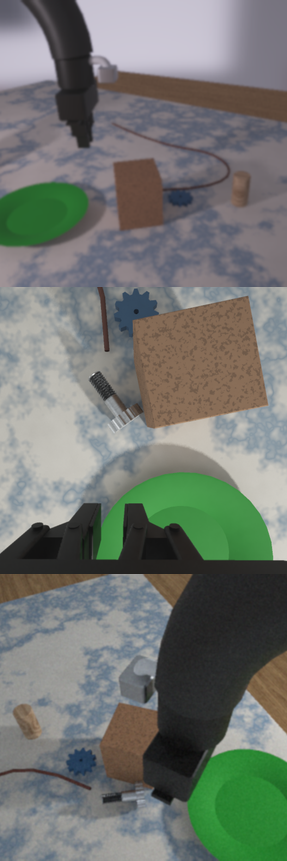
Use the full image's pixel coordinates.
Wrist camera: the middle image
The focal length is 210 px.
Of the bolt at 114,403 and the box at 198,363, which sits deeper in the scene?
bolt
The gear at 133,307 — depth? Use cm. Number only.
22.2
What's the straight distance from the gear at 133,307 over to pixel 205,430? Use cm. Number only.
15.4
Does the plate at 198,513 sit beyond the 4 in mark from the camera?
yes
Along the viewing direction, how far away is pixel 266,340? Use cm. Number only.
23.8
